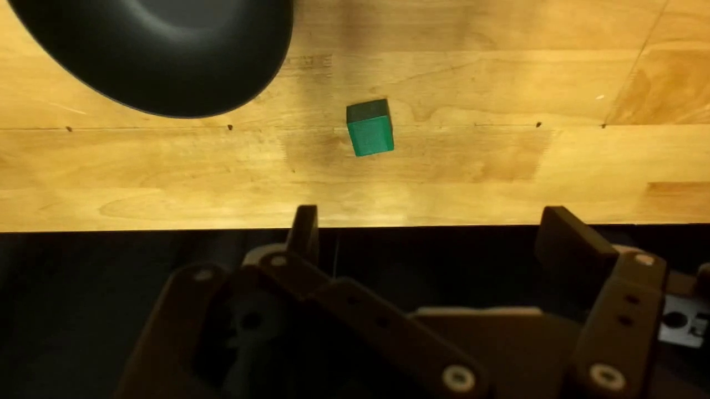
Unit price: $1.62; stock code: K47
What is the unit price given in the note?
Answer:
$1.62
How much farther from the viewer is the green block located at (370, 130) than the bowl located at (166, 64)?
Answer:
5.4 cm.
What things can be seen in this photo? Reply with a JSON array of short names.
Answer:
["black round dish", "green block", "wooden tabletop", "robot gripper"]
how far the table located at (455, 188) from the green block located at (370, 130)
Answer:
14.4 cm.
What's the camera's distance to the table located at (455, 188)?
Answer:
46.7 cm.
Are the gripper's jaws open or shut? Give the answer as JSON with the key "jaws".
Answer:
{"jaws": "open"}
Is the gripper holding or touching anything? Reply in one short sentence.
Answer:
No, the gripper is open and isn't holding or touching anything.
